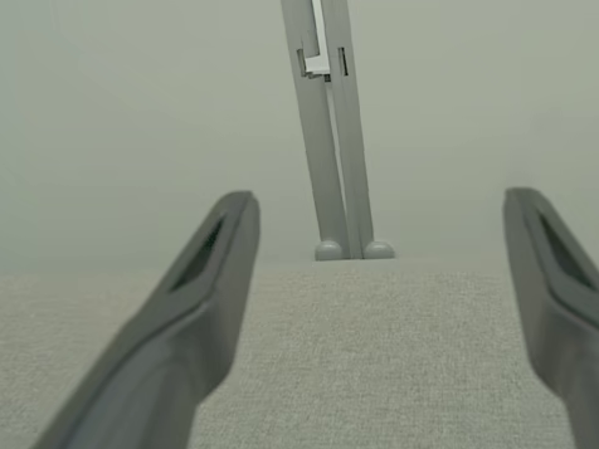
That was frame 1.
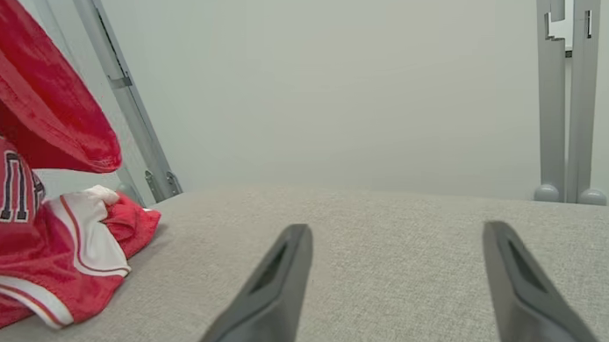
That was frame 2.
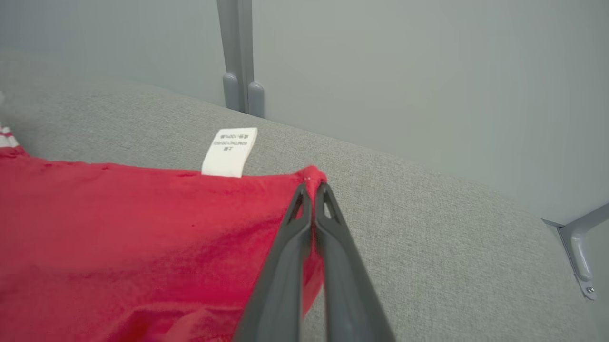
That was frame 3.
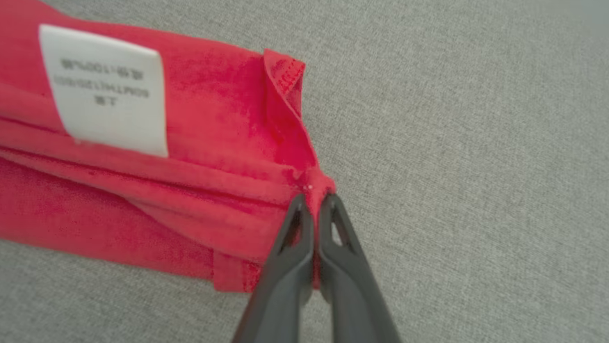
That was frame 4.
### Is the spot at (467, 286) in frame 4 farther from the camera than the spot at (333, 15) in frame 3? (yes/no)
No.

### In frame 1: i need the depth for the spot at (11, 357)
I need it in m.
Around 0.462 m.

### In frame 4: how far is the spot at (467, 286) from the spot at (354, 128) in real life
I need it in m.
Around 0.095 m.

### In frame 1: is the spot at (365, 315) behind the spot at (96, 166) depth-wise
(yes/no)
No.

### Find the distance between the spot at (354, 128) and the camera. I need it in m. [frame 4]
Around 0.182 m.

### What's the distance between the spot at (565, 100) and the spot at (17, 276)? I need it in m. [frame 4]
Around 0.323 m.

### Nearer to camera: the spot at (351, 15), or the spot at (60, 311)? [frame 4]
The spot at (60, 311).

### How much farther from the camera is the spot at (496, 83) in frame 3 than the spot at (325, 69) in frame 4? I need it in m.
0.235 m.

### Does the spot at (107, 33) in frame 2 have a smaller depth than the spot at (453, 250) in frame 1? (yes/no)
No.

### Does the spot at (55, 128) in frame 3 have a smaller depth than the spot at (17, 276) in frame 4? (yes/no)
No.

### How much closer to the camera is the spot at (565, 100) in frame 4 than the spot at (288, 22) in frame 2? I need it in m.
0.608 m.

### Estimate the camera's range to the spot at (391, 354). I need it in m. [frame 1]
Around 0.391 m.

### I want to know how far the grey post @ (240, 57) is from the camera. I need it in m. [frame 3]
Around 0.540 m.

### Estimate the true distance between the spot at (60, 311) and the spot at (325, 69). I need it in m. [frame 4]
Around 0.165 m.

